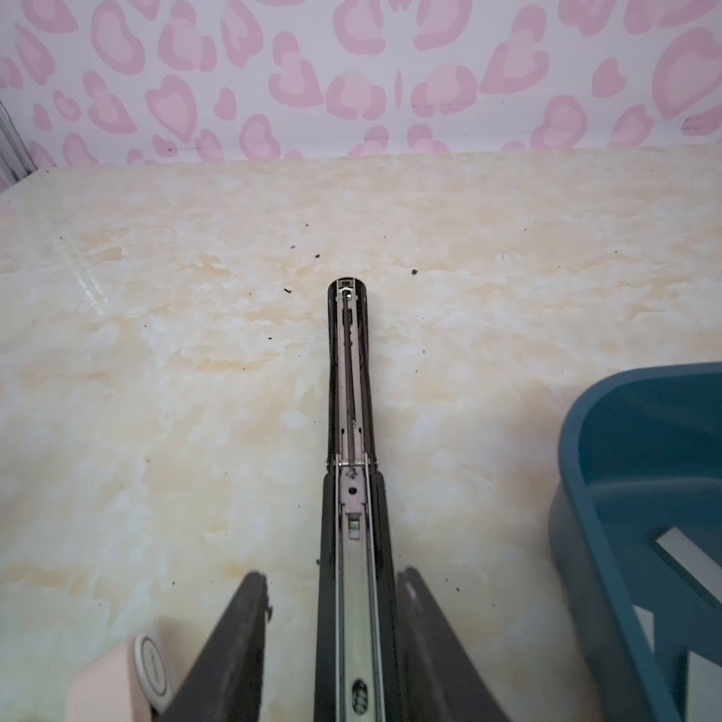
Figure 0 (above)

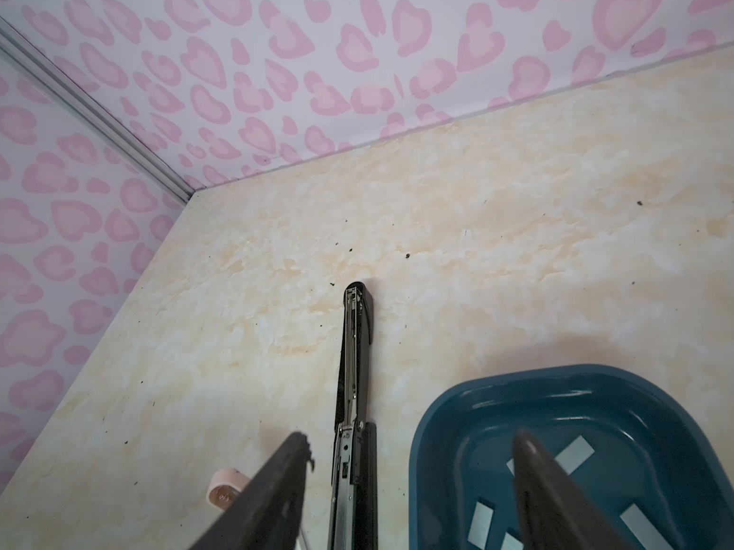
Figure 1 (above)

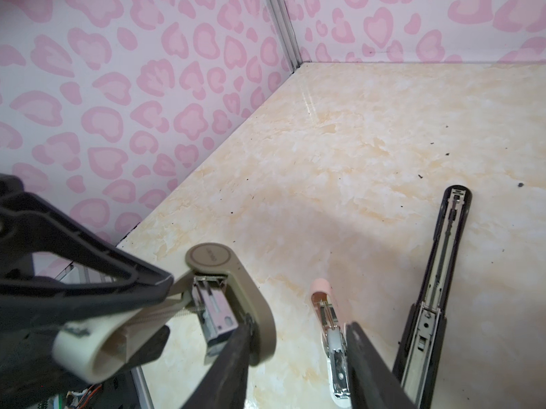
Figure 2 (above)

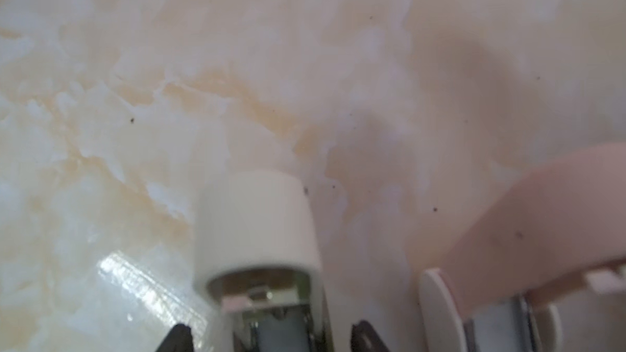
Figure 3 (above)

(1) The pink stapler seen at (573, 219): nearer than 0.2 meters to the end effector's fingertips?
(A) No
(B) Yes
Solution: B
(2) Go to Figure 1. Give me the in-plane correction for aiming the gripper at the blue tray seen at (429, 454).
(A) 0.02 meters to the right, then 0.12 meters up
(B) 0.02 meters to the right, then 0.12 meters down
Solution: B
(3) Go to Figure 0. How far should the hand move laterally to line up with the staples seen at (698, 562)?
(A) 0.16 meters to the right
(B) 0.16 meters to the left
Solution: A
